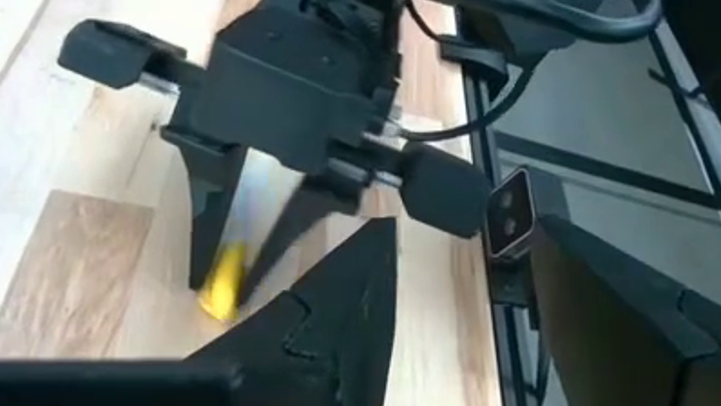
**Question:** How close are the fingertips to the yellow marker located at (218,298), distance-wise? Round it. Say it as you would aloud.
**Answer:** nineteen centimetres

